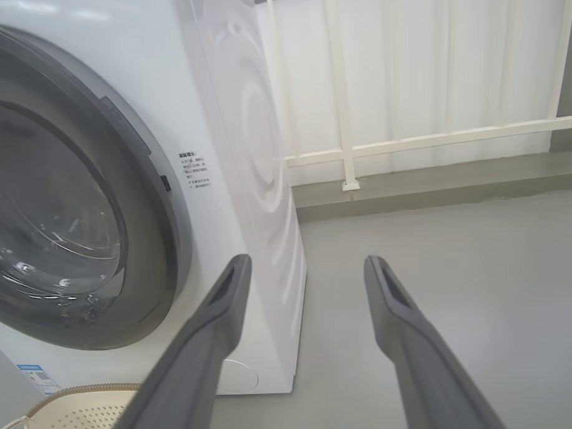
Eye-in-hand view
The segment joining the surface at column 221, row 44 and the surface at column 378, row 107 has a length of 1007mm.
Of the surface at column 479, row 25 and the surface at column 44, row 172, the one in front from the camera's view is the surface at column 44, row 172.
The surface at column 195, row 217 has a depth from the camera of 423mm.
The distance from the camera to the surface at column 224, row 400 comes out to 608mm.
In this photo, of the surface at column 525, row 93 and the surface at column 221, row 44, the one closer to the camera is the surface at column 221, row 44.
